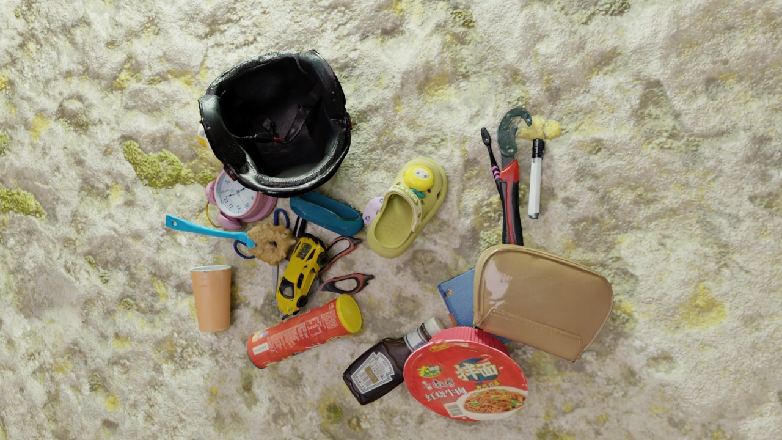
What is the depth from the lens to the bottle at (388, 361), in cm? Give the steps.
Opposite edges: (351, 391), (442, 323)
True span across the view ≈ 19.6 cm
Span in pixels = √((442 − 351)² + (391 − 323)²) = 114 px
Focal length ≈ 560 px
Distance from the camera = focal length × true span / span in pixels = 560 × 19.6 / 114 = 96.3 cm
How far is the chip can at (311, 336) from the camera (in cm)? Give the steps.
Opposite edges: (247, 353), (360, 310)
True span across the view ≈ 22.1 cm
Span in pixels = √((360 − 247)² + (353 − 310)²) = 121 px
Distance from the camera = focal length × true span / span in pixels = 560 × 22.1 / 121 = 102.3 cm
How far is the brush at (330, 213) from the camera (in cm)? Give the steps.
Opposite edges: (290, 198), (362, 228)
True span across the view ≈ 14.0 cm
Span in pixels = √((362 − 290)² + (228 − 198)²) = 78 px
Distance from the camera = focal length × true span / span in pixels = 560 × 14.0 / 78 = 100.5 cm
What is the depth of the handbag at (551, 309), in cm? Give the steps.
Opposite edges: (474, 275), (606, 322)
True span across the view ≈ 21.4 cm
Span in pixels = √((606 − 474)² + (322 − 275)²) = 140 px
Distance from the camera = focal length × true span / span in pixels = 560 × 21.4 / 140 = 85.6 cm
